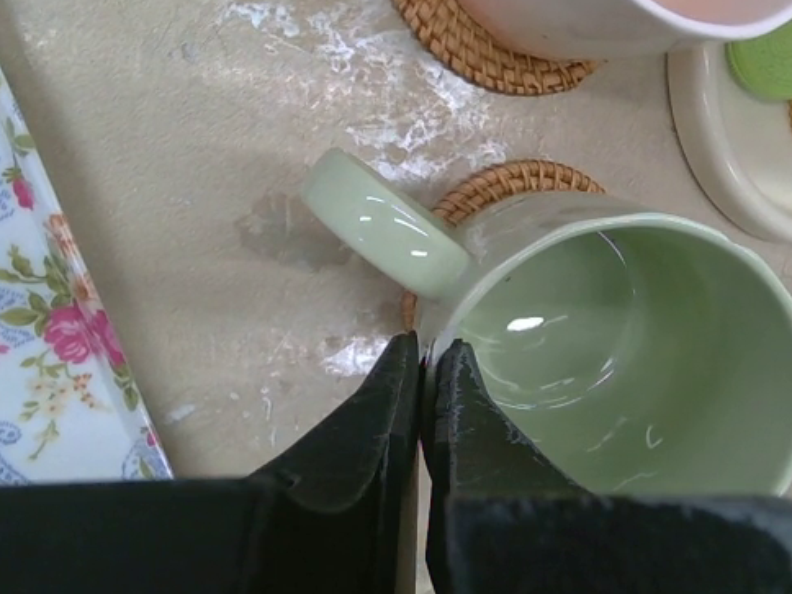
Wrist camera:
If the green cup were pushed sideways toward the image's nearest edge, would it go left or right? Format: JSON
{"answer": "right"}
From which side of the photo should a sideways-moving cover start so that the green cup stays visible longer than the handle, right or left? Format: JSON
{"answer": "left"}
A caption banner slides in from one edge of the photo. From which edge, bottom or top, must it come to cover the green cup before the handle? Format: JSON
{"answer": "bottom"}
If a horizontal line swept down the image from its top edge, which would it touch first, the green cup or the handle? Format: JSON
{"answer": "the handle"}
